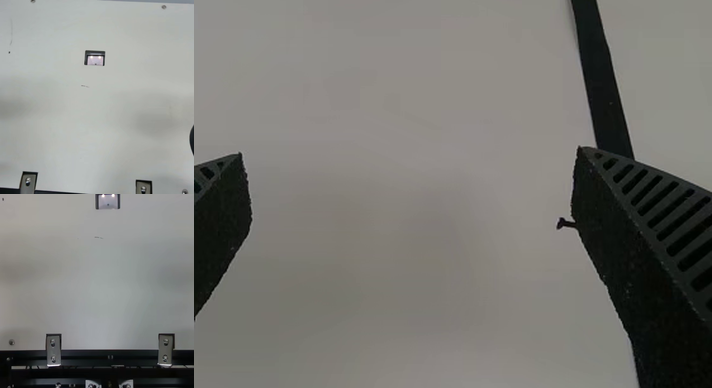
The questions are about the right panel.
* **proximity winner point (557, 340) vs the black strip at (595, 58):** Point (557, 340)
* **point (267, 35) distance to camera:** 41.2 cm
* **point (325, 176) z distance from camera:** 32.9 cm
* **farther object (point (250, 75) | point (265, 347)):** Point (250, 75)
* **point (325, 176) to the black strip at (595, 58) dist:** 23.2 cm
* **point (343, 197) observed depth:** 32.0 cm
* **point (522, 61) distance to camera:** 39.6 cm
